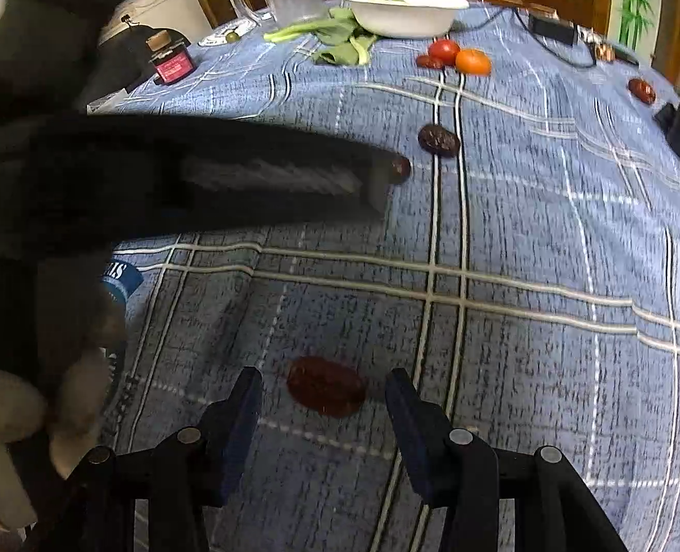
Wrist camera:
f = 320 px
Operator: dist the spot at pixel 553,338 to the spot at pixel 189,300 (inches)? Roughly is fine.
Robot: About 7 in
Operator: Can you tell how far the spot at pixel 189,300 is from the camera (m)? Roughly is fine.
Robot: About 0.16 m
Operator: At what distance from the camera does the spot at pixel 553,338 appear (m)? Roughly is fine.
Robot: About 0.12 m
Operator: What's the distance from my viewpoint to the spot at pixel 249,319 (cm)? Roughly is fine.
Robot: About 15 cm
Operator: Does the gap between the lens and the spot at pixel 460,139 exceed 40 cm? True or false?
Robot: False
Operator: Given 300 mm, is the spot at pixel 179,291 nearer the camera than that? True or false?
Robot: True
